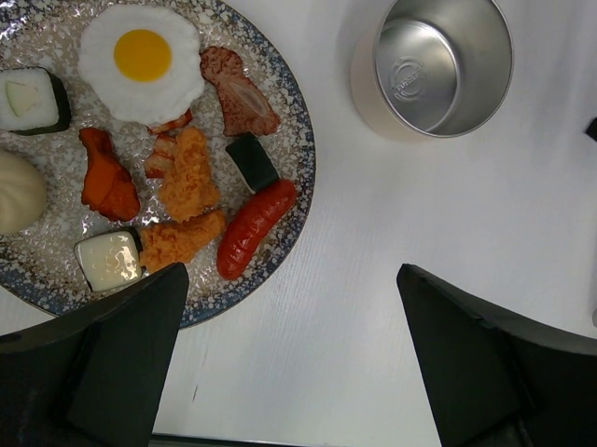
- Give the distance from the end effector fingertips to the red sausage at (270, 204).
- 141 mm
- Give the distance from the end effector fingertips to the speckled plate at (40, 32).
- 269 mm
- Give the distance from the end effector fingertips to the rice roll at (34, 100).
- 231 mm
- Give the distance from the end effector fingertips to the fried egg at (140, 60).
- 211 mm
